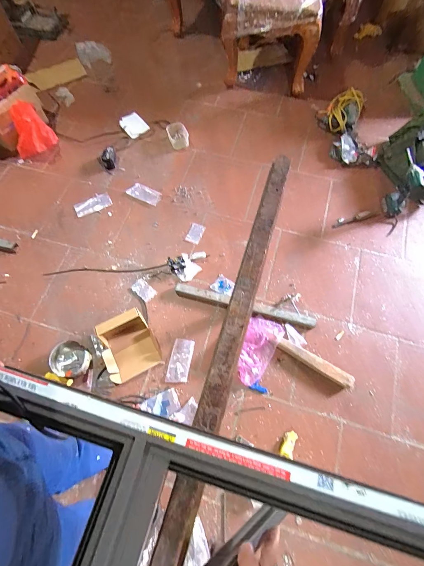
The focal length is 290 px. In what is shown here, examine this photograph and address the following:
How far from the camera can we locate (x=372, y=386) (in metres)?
1.196

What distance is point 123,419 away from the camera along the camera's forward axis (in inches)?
13.54

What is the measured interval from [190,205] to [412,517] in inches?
57.63

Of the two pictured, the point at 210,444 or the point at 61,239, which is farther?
the point at 61,239

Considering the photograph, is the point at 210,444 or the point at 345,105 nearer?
the point at 210,444

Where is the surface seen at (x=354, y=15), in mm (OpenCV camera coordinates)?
(928, -1736, 1880)

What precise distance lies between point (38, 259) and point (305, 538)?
1.595m

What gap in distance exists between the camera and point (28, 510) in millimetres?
391

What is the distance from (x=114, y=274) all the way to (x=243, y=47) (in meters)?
1.911

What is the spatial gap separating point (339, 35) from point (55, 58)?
1.943 m

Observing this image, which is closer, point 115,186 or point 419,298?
point 419,298

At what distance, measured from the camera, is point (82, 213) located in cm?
150.5

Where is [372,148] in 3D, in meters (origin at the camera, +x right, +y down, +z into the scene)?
(0.927, -0.777, 1.671)

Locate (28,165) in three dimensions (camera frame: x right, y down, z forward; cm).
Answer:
(-102.8, -65.6, 161.5)

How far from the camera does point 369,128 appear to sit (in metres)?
1.769

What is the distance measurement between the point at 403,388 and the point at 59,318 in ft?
4.941

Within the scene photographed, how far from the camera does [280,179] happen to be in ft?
1.817

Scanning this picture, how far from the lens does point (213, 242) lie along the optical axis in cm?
147.5

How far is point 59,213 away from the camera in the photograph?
1.557 metres

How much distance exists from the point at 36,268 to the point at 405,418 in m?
1.747

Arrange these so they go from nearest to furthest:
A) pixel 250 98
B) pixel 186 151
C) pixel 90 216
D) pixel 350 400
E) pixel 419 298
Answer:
pixel 350 400 → pixel 419 298 → pixel 90 216 → pixel 186 151 → pixel 250 98

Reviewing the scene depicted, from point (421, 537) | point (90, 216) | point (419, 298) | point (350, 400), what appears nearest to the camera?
point (421, 537)

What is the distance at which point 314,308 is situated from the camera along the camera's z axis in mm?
1340
